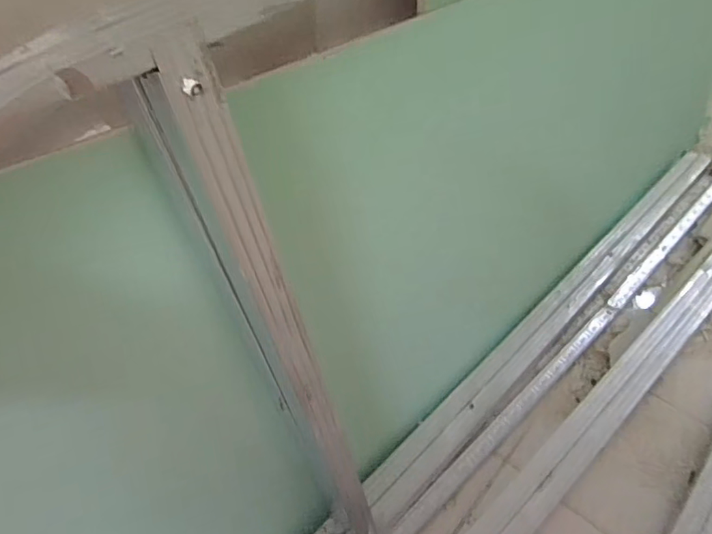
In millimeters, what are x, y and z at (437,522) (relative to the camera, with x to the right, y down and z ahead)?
(121, 387, 767)

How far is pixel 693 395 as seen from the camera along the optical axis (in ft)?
3.166

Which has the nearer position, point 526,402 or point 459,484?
point 459,484

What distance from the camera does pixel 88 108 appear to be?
291 mm

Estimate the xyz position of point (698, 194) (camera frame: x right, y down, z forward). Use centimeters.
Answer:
(92.1, -19.5, 141.3)

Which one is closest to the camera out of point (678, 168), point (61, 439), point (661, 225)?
point (61, 439)

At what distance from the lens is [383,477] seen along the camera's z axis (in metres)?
0.759

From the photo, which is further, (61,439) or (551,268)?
(551,268)

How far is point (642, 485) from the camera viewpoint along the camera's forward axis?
2.750 ft

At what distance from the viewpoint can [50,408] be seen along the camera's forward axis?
429 mm

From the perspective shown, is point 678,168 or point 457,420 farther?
point 678,168

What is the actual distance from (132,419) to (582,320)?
89.6cm

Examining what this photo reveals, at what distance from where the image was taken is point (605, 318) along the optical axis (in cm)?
106.4

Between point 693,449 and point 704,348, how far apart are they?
0.779 ft

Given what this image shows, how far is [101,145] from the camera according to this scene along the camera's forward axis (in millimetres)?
307

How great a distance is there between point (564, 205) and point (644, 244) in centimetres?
20.7

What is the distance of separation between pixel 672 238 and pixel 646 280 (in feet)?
0.557

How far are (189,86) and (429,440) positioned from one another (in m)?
0.703

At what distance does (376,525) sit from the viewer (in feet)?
2.228

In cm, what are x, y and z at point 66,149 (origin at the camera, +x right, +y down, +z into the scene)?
(-17.0, -6.9, 29.5)

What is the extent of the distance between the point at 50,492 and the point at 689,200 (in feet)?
5.019

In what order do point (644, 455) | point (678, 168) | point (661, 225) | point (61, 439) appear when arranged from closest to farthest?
point (61, 439), point (644, 455), point (661, 225), point (678, 168)

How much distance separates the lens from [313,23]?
492 mm
